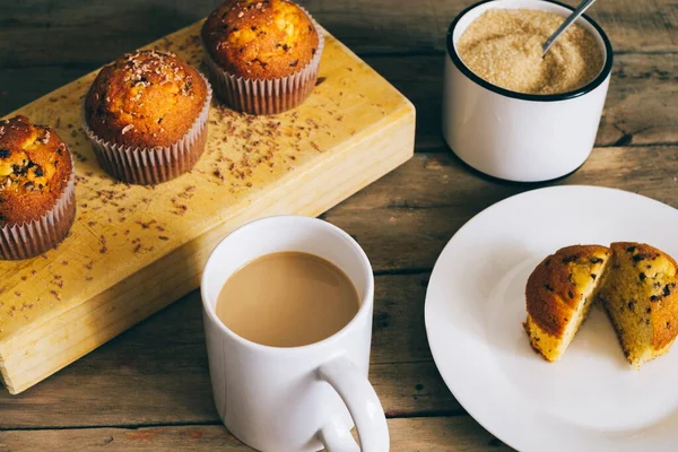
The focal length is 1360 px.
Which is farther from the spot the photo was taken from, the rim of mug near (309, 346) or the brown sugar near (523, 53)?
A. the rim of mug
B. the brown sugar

B

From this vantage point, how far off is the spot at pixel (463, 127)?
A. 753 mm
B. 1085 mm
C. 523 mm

A

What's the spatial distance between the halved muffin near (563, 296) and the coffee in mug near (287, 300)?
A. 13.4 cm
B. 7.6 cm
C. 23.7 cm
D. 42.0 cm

A

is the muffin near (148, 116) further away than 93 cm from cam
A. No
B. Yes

A

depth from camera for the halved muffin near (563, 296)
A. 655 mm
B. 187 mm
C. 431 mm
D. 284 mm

A

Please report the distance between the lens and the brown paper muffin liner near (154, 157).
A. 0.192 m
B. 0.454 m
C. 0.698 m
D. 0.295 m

C

